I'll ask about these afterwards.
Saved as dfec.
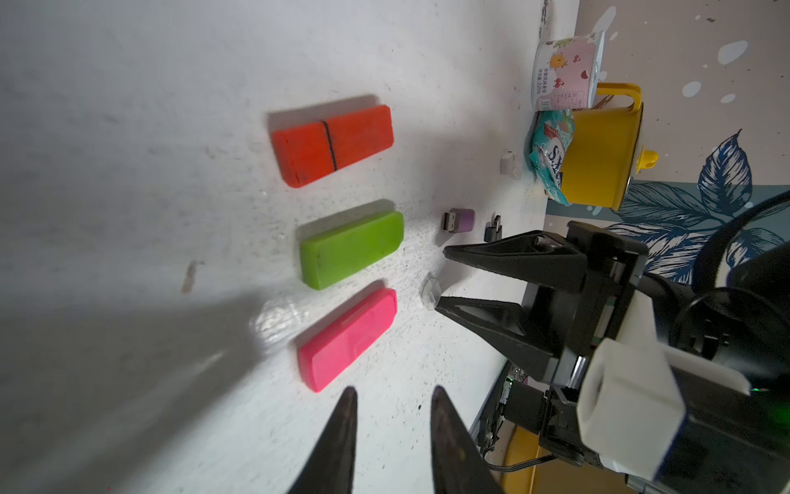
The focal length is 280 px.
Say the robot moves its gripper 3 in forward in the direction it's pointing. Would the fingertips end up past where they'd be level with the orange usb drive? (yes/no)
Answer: yes
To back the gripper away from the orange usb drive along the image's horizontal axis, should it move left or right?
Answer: right
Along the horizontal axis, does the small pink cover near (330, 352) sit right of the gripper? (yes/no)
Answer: no
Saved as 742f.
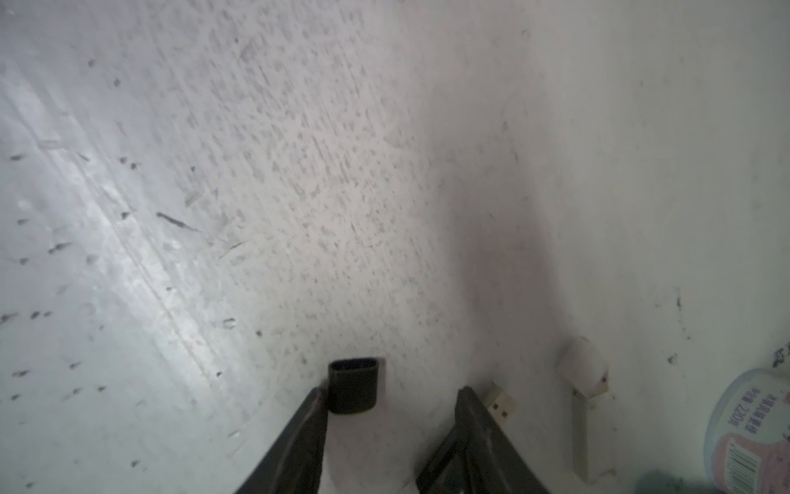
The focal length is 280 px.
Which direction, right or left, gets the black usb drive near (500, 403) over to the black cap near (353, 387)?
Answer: left
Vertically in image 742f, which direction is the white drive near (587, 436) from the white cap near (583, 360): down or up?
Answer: down
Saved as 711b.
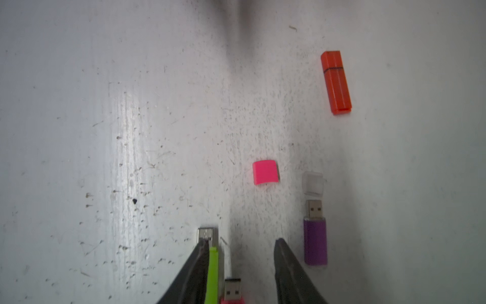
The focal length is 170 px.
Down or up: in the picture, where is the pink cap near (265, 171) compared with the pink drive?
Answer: up
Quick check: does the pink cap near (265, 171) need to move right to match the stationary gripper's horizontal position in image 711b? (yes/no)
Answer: no
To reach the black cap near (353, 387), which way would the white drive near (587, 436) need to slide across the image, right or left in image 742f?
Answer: left
